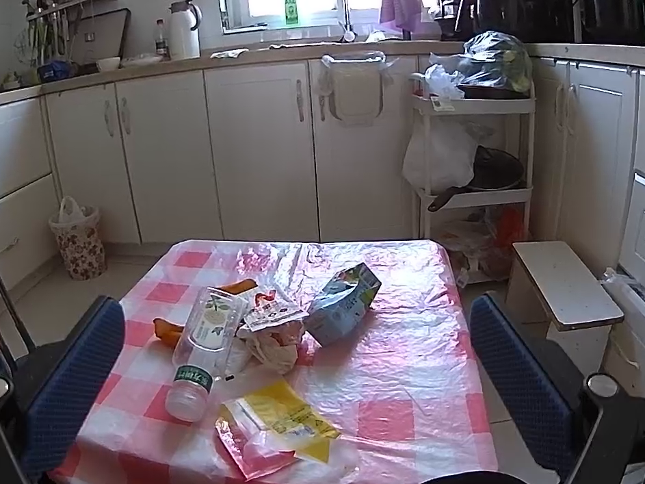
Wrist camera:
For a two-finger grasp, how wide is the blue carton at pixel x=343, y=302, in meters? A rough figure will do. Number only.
0.07
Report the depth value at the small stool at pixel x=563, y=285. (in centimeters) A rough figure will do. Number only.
79
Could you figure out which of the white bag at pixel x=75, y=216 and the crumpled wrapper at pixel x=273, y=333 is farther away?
white bag
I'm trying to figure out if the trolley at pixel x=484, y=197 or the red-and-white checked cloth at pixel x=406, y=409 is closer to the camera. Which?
red-and-white checked cloth
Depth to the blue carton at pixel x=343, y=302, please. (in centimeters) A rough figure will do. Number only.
50
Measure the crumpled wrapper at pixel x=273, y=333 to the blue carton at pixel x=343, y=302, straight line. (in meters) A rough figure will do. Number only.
0.09
